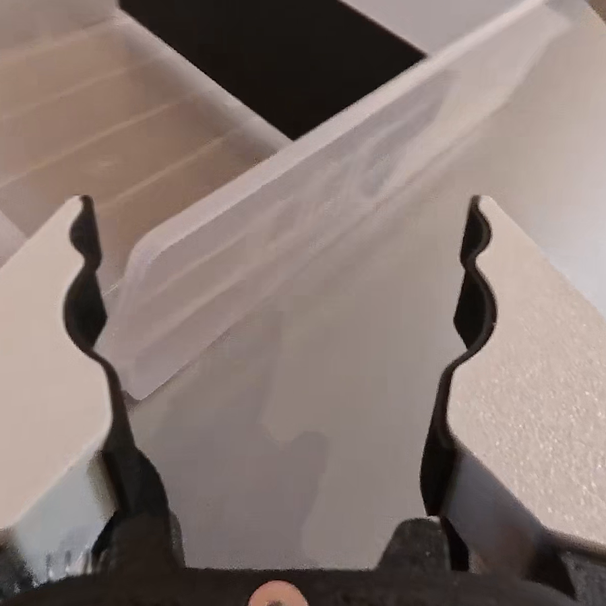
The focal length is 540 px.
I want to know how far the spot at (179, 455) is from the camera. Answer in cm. 18 cm
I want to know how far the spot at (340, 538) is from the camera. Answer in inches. 7 in
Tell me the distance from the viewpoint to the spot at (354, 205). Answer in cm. 22 cm
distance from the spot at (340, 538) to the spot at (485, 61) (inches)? 7 in
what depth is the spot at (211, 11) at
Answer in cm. 23 cm
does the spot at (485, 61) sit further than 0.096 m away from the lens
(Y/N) Y
